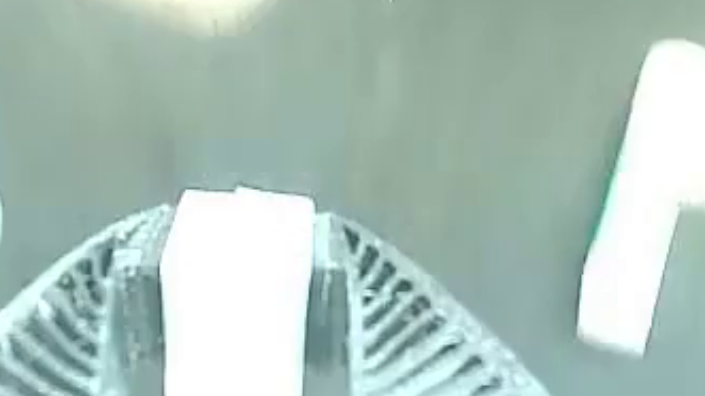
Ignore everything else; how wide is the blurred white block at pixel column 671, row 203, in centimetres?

2.2 cm

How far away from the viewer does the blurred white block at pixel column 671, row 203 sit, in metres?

0.306 m

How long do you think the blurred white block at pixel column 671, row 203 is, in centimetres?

10.4 cm

